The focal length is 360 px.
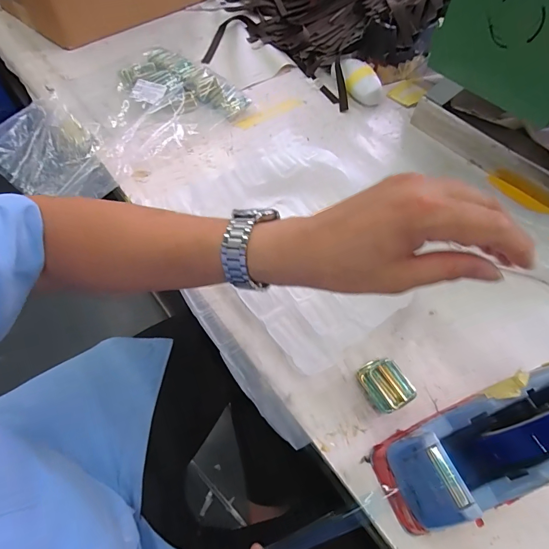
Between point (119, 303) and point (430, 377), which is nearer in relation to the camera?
point (430, 377)

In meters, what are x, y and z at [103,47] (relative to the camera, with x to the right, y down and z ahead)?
(-0.344, -0.455, 0.727)

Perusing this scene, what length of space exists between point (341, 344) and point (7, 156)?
54.5 centimetres

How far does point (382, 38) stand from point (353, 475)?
0.69 meters

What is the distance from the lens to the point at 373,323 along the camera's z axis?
0.40m

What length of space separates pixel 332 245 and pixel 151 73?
552 millimetres

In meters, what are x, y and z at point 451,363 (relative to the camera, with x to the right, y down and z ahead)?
(0.193, 0.097, 0.395)

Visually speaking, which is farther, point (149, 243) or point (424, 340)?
point (424, 340)

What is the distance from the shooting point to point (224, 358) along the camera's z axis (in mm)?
387

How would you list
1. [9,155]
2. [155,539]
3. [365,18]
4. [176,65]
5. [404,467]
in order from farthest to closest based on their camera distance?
[365,18]
[176,65]
[9,155]
[155,539]
[404,467]

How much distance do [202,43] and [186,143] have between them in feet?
1.06

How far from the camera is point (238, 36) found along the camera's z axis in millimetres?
761

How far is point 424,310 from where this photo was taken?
0.42 m

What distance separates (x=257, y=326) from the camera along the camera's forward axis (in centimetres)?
39.3

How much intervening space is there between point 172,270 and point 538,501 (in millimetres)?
387

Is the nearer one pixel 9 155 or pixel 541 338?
pixel 541 338

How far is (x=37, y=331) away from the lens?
90.0 cm

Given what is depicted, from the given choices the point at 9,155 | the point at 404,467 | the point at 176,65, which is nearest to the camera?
the point at 404,467

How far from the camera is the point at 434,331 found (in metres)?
0.41

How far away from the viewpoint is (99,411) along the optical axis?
1.405ft

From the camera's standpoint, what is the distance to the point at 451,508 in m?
0.25

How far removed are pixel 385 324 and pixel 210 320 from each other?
0.637 feet

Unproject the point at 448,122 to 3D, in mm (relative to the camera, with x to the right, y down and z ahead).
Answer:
(282, -246, 587)
